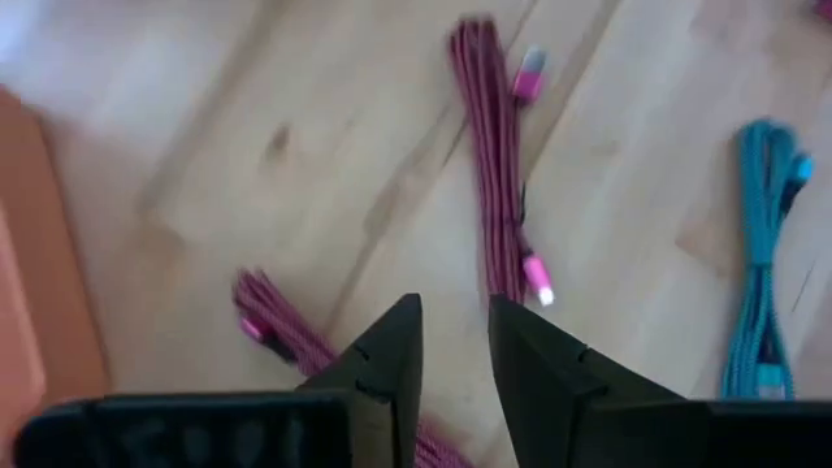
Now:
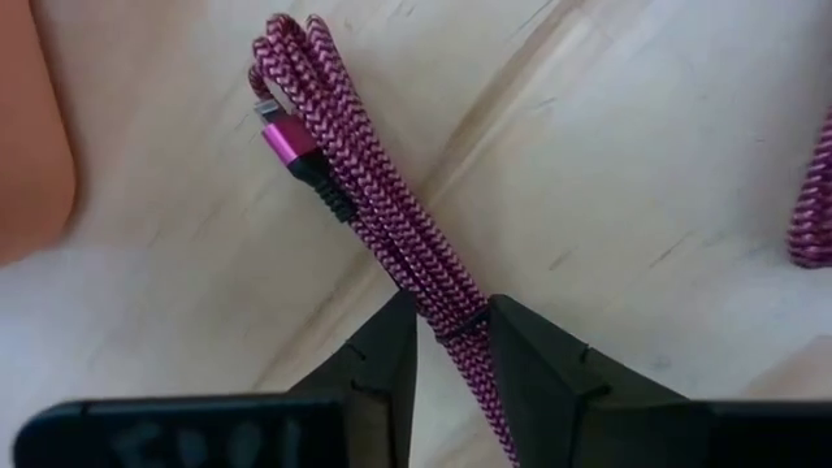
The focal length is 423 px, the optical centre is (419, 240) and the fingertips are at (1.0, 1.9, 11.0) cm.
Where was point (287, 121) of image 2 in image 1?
[255, 316]
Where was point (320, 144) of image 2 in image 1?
[272, 325]
